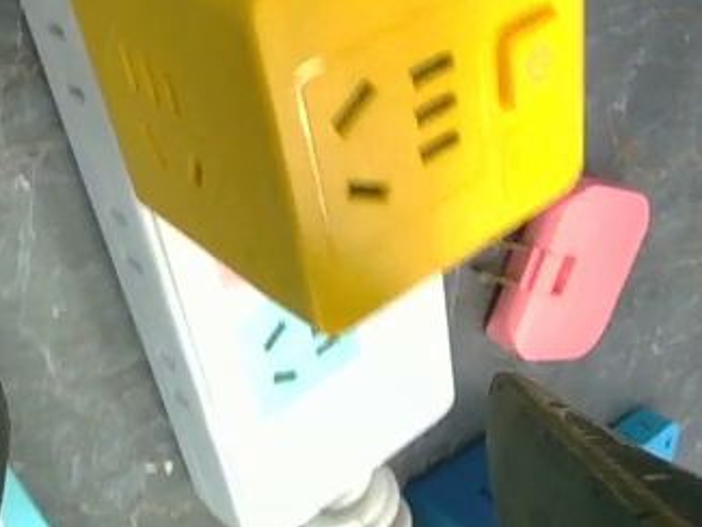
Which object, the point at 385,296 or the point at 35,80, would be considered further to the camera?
the point at 35,80

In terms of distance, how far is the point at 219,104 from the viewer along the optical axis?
12.8 centimetres

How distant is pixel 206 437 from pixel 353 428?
0.05 metres

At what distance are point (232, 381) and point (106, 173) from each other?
0.192 feet

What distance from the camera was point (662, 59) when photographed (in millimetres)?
345

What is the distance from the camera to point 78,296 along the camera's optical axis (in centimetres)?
21.4

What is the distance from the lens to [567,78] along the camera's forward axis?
15.2 cm

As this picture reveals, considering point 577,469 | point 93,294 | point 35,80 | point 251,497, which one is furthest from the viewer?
point 251,497

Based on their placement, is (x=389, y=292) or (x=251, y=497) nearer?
(x=389, y=292)

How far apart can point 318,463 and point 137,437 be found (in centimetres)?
4.9

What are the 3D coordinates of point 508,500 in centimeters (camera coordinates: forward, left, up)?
(13.9, -2.3, -3.5)

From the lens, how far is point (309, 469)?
0.818ft

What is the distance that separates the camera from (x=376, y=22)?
0.12 m

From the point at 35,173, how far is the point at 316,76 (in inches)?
3.86

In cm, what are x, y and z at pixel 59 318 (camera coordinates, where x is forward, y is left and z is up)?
(21.3, 6.8, -1.3)

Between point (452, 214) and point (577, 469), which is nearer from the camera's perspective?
point (577, 469)

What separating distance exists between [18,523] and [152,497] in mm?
70

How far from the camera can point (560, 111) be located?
155 mm

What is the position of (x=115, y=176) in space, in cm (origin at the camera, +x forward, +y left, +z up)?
(18.3, 4.7, 1.7)

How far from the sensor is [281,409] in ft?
0.76

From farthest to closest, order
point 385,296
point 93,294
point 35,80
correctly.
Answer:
1. point 93,294
2. point 35,80
3. point 385,296

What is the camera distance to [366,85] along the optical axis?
126 mm

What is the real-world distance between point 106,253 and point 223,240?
73 mm
